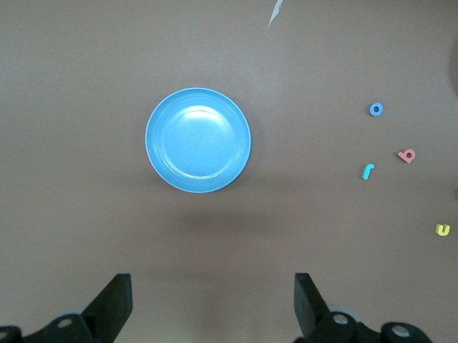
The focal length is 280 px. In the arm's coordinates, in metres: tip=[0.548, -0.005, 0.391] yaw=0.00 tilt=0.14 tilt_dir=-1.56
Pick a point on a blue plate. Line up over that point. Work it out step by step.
Blue plate: pixel (197, 137)
Going straight down, the gripper lands at: (225, 162)
Error right in the picture ≈ -0.052 m
Error up in the picture ≈ 0.049 m
Picture right, in the arm's axes = (cos(yaw), sin(yaw)) = (cos(0.00), sin(0.00)) = (1.000, 0.000)
Picture up, in the arm's axes = (-sin(yaw), cos(yaw)) = (0.000, 1.000)
Move = error right × picture right + error up × picture up = -0.052 × (1.000, 0.000) + 0.049 × (0.000, 1.000) = (-0.052, 0.049) m
New position = tip + move = (0.548, -0.005) + (-0.052, 0.049) = (0.496, 0.044) m
Length of the move = √((-0.052)² + 0.049²) = 0.071 m
Lined up to begin with (within 0.02 m)? 0.071 ≥ 0.02, so no
